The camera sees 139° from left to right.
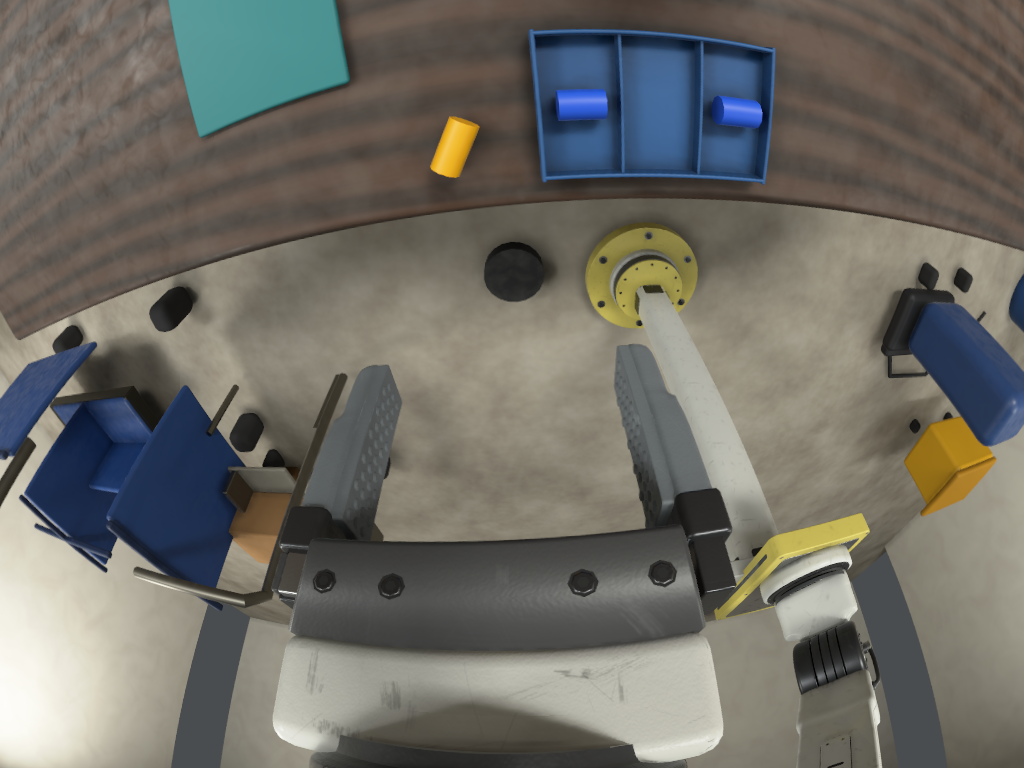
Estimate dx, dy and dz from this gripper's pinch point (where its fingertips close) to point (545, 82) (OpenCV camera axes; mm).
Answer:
(31, -255, 167)

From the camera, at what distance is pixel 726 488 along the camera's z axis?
0.66m

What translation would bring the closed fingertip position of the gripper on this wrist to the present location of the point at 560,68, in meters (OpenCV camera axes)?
(0.044, -0.265, 0.158)

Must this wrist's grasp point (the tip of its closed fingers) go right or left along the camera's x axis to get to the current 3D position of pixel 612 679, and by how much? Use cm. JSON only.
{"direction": "right", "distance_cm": 1.7}

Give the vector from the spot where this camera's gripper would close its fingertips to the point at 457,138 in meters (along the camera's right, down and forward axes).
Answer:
(-0.043, -0.203, 0.182)

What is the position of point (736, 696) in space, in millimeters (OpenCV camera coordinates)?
(2544, 3542, 3394)

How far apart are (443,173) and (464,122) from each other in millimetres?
49

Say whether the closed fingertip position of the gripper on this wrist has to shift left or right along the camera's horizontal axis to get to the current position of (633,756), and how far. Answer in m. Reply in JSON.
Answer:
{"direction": "right", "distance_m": 0.019}

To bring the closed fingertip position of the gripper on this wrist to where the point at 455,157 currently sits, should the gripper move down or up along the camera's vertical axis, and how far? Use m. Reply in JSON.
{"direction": "up", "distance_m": 0.191}

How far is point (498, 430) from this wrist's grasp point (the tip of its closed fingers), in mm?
1643

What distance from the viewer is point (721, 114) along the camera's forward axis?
28.7 cm

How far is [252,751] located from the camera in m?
3.11

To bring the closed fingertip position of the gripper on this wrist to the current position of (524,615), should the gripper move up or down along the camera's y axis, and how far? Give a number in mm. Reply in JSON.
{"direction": "down", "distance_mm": 38}

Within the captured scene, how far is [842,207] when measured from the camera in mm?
354

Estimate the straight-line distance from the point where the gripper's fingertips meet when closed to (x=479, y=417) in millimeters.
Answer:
1589

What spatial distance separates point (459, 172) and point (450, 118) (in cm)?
5.1

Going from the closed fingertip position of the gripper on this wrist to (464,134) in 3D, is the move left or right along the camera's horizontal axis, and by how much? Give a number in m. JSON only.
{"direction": "left", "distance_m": 0.037}

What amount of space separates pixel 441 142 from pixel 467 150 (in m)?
0.02

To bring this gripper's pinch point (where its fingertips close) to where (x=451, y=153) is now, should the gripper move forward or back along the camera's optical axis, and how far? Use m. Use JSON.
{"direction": "forward", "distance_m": 0.191}

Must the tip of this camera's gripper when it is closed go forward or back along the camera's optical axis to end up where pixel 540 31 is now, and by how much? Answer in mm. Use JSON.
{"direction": "forward", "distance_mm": 124}
